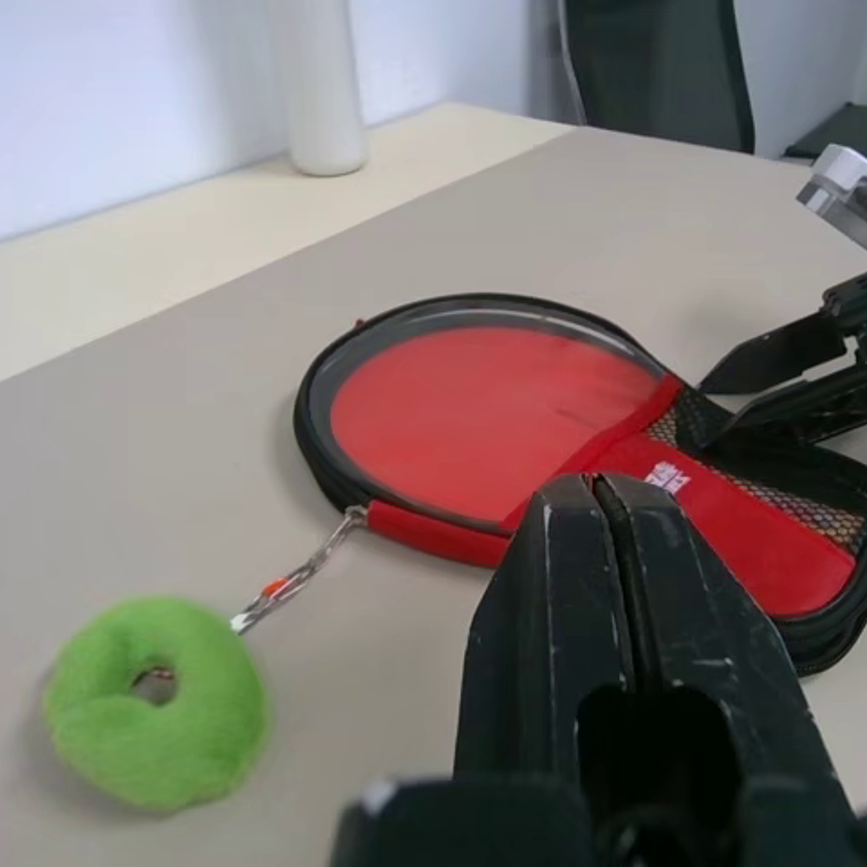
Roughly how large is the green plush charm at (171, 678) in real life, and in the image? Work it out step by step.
True size: about 6.1 cm
Edge pixels: (113, 795), (206, 609)
Apparent size = sqrt((206 - 113)^2 + (795 - 609)^2) = 208 px
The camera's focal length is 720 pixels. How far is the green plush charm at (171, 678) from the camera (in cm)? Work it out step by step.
Depth = focal length * true size / apparent size = 720 * 6.1 / 208 = 21.1 cm
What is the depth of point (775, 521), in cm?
27.3
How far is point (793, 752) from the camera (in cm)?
6.1
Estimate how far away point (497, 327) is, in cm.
41.4
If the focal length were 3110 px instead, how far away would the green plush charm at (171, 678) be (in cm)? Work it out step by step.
Depth = focal length * true size / apparent size = 3110 * 6.1 / 208 = 91.2 cm
